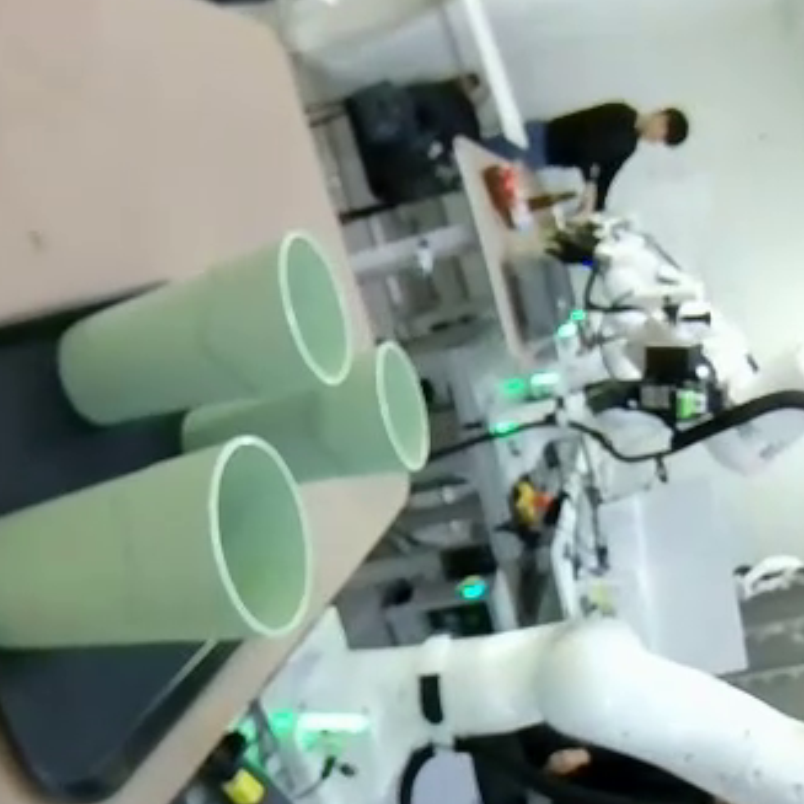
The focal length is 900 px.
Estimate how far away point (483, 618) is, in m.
3.14
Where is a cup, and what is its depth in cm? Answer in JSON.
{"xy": [259, 325], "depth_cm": 45.3}
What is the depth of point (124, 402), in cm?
51.6
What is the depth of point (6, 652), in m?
0.44
